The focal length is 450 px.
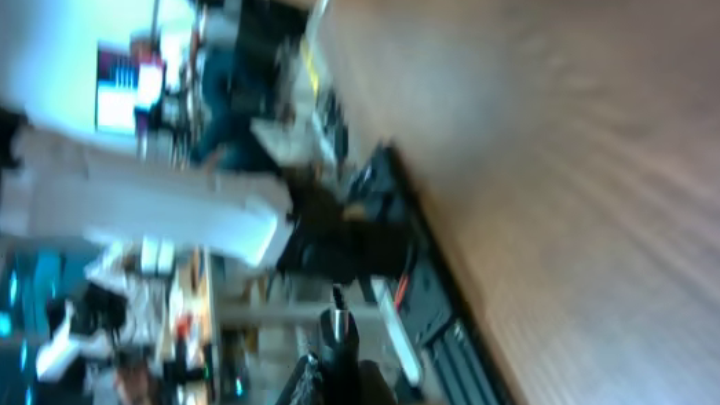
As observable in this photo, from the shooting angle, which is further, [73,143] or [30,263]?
[30,263]

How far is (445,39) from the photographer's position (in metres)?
0.497

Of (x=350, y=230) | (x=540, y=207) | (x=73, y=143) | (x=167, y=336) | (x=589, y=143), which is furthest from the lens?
(x=167, y=336)

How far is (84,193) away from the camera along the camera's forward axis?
294 mm

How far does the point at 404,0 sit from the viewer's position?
585mm

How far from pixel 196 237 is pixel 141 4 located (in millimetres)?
3584

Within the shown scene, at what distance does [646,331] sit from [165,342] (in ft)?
6.614

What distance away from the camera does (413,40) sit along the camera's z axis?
1.812ft

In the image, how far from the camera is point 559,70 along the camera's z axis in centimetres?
35.6

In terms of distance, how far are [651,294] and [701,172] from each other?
0.076 metres

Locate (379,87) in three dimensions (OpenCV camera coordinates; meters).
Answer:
(0.026, -0.157, 0.617)

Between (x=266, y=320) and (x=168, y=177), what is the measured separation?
198.1 centimetres

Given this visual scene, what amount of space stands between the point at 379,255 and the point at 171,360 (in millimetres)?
1170

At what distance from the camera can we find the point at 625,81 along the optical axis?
30.7 cm

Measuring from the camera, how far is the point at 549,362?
328 millimetres

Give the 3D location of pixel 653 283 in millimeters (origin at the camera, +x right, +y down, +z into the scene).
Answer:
(179, 49, 273)

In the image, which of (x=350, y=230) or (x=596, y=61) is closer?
(x=596, y=61)

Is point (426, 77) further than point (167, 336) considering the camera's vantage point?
No

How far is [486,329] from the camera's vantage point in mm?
387

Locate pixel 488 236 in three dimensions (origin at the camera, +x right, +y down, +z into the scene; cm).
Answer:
(11.4, 3.0, 40.0)

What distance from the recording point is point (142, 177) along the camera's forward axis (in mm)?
314

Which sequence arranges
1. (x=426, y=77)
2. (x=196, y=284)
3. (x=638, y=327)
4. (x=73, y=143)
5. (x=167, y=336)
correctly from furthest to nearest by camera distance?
(x=167, y=336), (x=196, y=284), (x=426, y=77), (x=73, y=143), (x=638, y=327)

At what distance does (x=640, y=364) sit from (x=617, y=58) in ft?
0.668
